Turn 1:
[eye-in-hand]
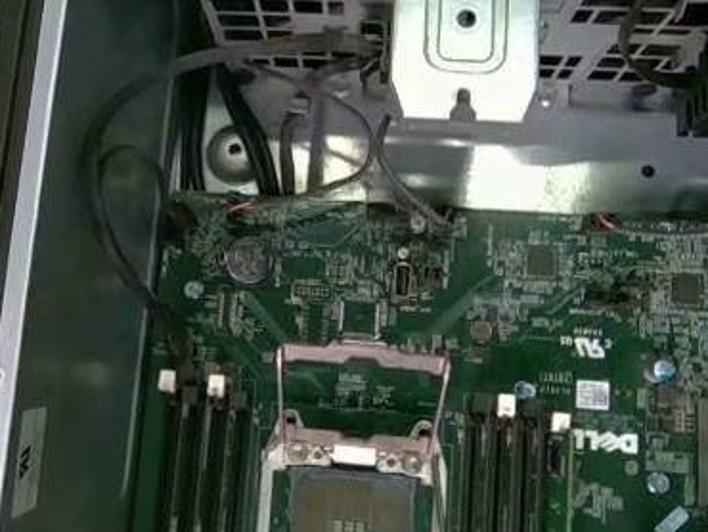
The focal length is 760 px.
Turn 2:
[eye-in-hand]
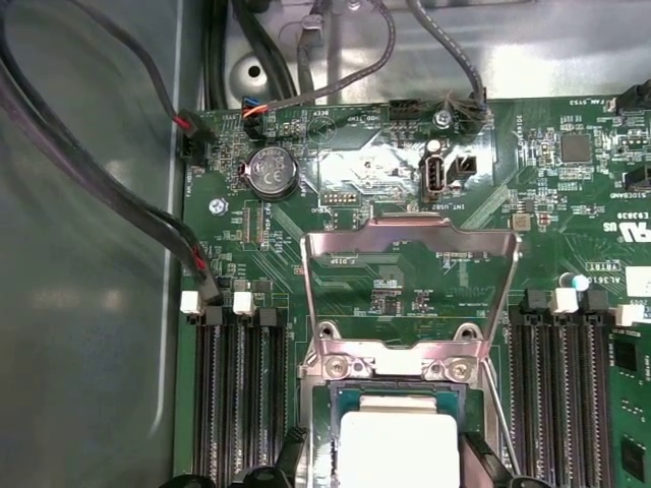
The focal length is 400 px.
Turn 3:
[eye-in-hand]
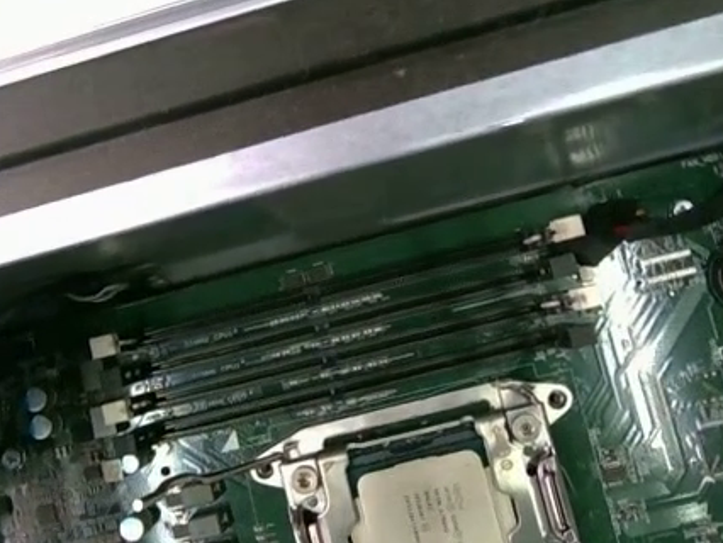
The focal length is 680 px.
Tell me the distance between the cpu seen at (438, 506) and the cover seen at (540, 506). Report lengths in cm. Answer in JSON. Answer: {"value_cm": 2.9}
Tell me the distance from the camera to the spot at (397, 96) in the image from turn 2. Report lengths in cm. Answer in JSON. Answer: {"value_cm": 17.6}
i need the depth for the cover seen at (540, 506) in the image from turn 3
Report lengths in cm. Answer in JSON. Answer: {"value_cm": 19.2}
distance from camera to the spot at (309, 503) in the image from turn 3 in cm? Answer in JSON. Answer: {"value_cm": 19.6}
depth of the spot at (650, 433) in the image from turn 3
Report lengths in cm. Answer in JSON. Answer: {"value_cm": 20.6}
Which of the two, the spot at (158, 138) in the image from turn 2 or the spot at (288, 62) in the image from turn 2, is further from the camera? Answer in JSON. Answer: {"value": "spot at (288, 62) in the image from turn 2"}
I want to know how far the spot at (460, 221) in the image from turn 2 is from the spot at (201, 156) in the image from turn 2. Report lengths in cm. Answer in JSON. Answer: {"value_cm": 10.8}
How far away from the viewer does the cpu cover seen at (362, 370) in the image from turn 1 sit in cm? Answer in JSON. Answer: {"value_cm": 31.8}
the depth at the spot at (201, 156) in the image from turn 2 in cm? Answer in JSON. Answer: {"value_cm": 16.4}
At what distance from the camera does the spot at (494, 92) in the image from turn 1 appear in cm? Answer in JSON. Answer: {"value_cm": 24.8}
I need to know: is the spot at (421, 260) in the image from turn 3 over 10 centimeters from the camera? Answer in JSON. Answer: {"value": true}
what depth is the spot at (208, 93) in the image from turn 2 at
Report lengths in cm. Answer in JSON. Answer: {"value_cm": 18.3}
